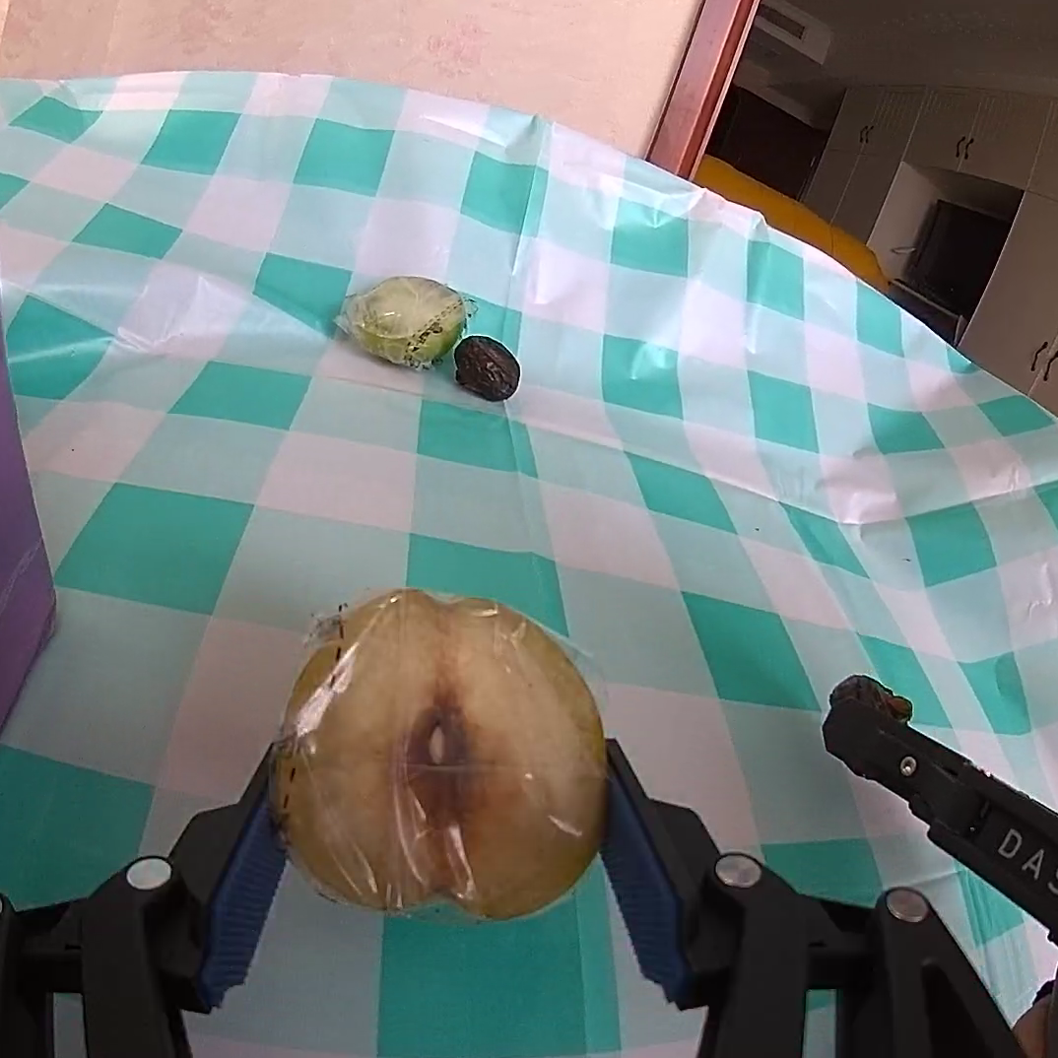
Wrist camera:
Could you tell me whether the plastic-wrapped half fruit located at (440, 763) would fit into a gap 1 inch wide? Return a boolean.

False

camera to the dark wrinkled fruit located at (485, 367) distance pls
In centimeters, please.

30.6

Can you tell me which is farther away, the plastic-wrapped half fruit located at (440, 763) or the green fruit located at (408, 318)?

green fruit

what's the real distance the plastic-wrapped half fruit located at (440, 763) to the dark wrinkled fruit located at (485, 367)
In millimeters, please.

259

